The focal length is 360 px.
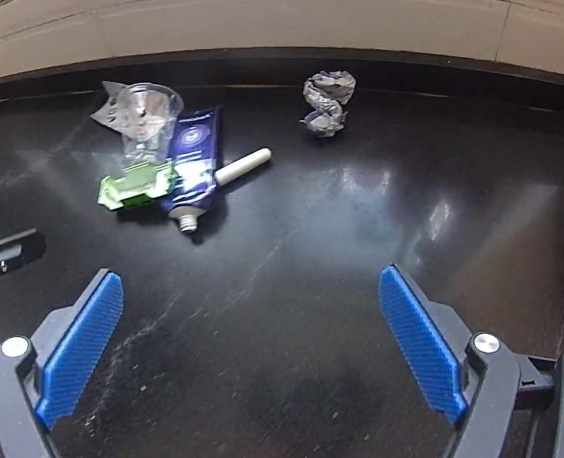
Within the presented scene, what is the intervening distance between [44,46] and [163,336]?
0.42 m

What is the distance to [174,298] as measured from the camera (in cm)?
27.8

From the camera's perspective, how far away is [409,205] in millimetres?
290

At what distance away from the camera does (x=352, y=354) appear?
0.804ft

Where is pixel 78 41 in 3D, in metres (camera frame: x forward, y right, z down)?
(0.356, -0.259, -0.232)

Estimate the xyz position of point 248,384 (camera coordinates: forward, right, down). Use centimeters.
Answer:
(24.3, -2.2, 11.4)

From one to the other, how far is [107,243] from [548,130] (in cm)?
47.0

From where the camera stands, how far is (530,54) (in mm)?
274

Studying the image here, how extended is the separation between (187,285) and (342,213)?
139mm

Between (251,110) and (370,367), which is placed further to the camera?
(251,110)

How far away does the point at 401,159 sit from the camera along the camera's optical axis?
31.1 cm

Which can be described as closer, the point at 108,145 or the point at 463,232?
the point at 463,232

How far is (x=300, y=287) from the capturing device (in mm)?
272

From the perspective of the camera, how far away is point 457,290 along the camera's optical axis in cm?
25.4

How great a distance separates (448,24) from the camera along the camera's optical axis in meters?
0.28

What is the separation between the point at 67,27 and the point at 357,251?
0.42m

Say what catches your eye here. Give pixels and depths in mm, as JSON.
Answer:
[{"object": "cup", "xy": [146, 121], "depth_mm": 362}, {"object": "white tiled ledge", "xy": [251, 4], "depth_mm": 296}]

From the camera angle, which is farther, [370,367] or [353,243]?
[353,243]
